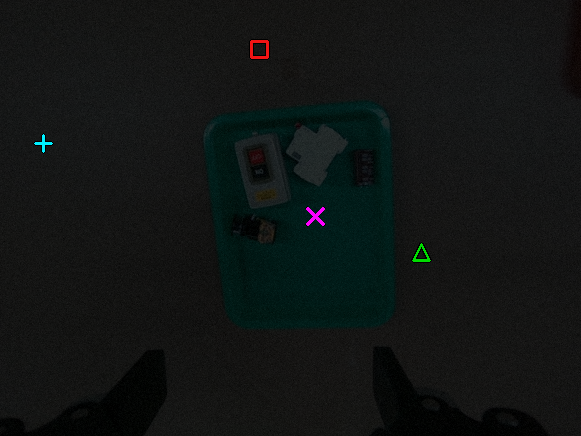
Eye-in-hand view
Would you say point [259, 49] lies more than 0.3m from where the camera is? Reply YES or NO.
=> YES
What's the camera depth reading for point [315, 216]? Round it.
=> 0.54m
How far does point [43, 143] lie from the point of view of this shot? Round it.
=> 0.56m
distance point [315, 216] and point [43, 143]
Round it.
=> 0.45m
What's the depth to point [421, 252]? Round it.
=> 0.53m
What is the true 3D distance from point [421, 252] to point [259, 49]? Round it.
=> 0.38m
